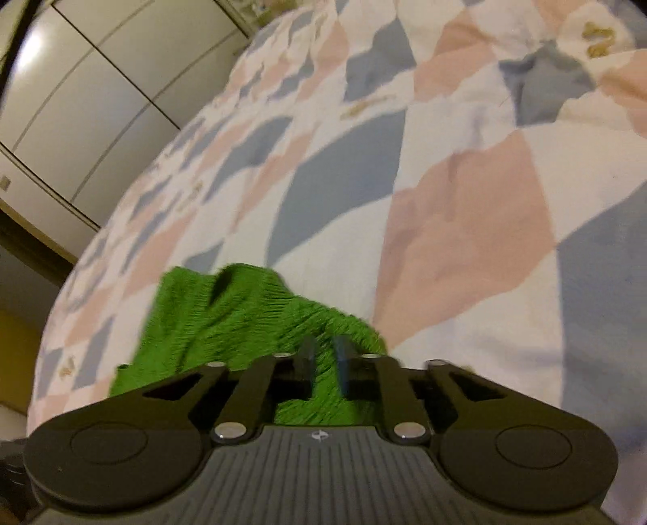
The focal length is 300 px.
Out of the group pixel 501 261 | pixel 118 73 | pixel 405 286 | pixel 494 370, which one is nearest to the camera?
pixel 494 370

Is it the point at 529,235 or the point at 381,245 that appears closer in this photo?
the point at 529,235

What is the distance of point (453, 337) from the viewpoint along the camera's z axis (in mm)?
150

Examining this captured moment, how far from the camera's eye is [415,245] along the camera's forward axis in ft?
0.646

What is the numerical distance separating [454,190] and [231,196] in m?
0.327

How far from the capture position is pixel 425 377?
0.084 m

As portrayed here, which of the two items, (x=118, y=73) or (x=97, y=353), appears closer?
(x=97, y=353)

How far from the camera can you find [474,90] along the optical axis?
25.0 cm

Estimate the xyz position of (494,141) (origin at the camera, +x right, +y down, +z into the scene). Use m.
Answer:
(0.144, -0.112, 0.206)

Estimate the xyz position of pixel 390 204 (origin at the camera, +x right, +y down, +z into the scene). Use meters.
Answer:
(0.052, -0.054, 0.226)

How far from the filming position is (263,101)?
0.605 metres

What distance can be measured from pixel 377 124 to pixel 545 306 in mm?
248

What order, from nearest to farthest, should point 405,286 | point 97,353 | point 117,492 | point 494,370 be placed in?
1. point 117,492
2. point 494,370
3. point 405,286
4. point 97,353

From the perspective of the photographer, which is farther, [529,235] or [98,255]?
[98,255]

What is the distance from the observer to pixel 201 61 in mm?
1565

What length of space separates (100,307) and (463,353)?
689 mm

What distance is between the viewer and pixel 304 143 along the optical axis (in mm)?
369

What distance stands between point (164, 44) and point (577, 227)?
227.0 centimetres

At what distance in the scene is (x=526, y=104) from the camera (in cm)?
21.1

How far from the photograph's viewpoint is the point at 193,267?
386 millimetres

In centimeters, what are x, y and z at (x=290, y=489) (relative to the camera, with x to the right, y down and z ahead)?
(-0.5, 3.6, 4.1)

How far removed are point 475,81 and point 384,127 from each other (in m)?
0.126

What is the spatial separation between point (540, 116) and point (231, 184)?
423 millimetres
